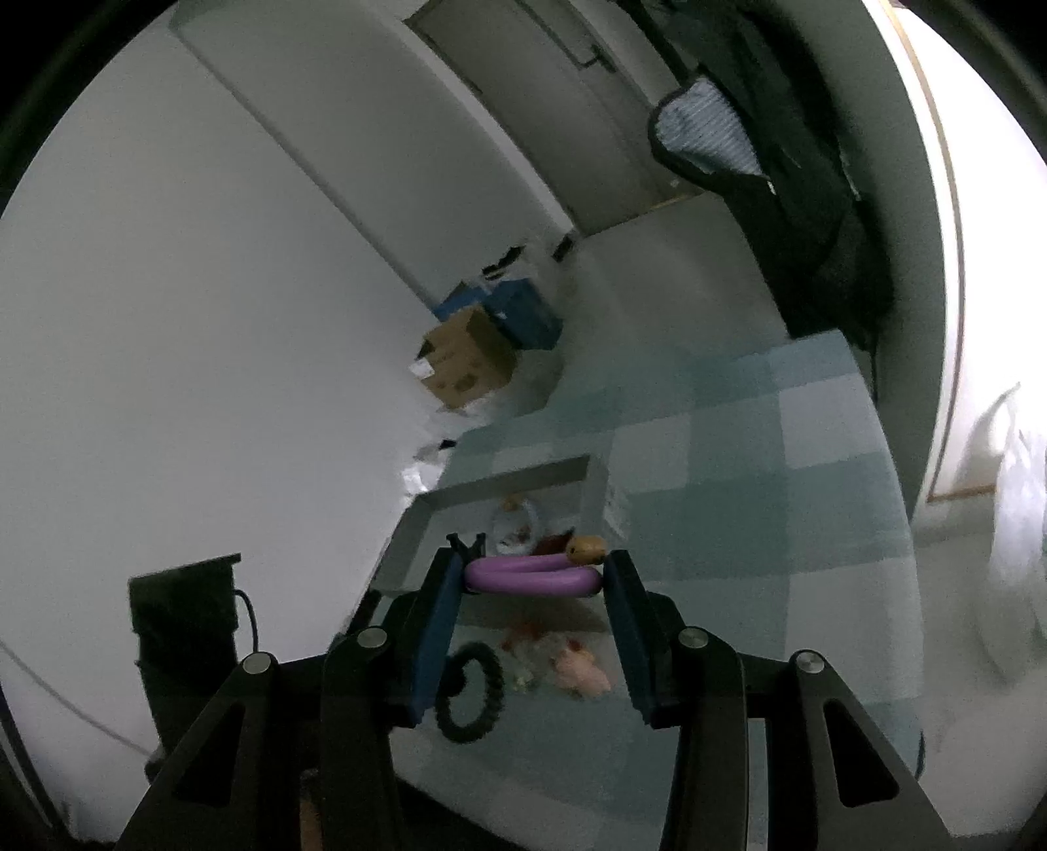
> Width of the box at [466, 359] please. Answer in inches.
approx. 11.4 in
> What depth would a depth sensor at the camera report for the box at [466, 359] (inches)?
approx. 46.2 in
